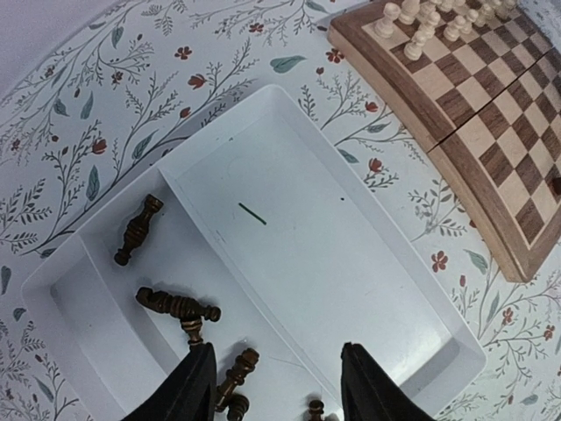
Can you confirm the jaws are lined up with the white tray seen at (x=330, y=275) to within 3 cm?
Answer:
no
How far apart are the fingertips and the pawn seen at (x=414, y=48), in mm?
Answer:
246 mm
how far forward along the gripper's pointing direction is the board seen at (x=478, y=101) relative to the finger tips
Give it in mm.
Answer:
170 mm
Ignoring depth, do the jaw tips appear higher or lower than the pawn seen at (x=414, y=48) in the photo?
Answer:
lower
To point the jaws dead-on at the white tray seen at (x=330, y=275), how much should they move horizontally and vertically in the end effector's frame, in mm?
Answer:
right by 37 mm and down by 49 mm
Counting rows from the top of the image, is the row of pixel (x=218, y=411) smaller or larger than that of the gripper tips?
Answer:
larger
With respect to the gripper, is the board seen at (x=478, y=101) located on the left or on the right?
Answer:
right
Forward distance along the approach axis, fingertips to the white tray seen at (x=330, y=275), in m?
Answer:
0.106 m
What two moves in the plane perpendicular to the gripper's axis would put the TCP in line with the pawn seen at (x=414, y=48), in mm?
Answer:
right by 113 mm and up by 116 mm
